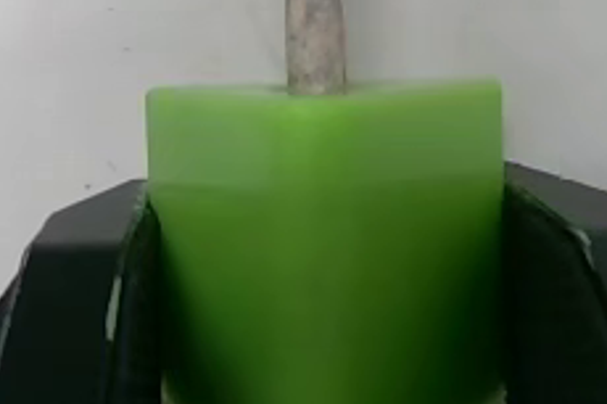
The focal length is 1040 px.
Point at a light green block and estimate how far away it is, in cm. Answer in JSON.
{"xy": [331, 223], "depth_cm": 7.3}
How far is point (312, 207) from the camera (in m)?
0.073
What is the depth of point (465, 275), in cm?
8.2
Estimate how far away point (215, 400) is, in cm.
8.2
